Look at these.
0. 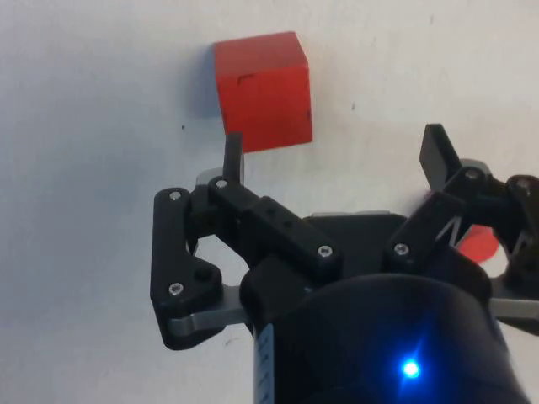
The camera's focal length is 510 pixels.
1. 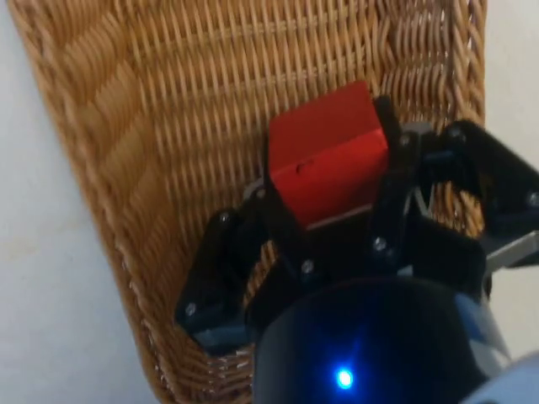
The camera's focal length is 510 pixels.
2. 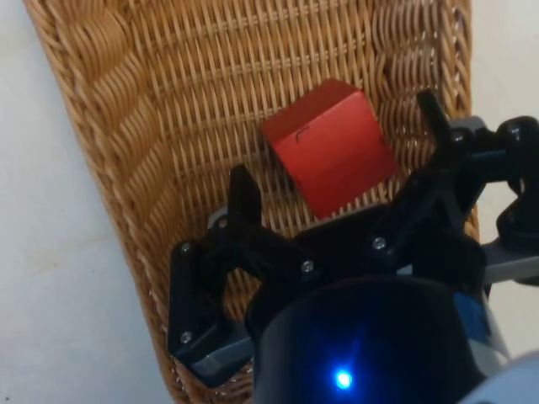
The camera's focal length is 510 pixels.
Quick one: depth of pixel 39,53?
It's about 28.4 cm away.
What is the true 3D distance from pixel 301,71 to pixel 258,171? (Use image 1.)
They're about 5.8 cm apart.
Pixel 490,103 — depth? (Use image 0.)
I'd say 35.0 cm.
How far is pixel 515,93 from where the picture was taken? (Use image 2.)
Roughly 31.7 cm from the viewpoint.
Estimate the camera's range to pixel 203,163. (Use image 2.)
29.8 cm from the camera.
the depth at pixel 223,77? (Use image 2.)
28.1 cm.
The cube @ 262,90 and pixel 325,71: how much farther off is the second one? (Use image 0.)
Looks like 5.7 cm.
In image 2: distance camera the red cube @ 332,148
Estimated at 24.7 cm.
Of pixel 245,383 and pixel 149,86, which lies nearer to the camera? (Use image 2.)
It looks like pixel 149,86 is nearer.
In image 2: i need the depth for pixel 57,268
Depth: 33.5 cm.
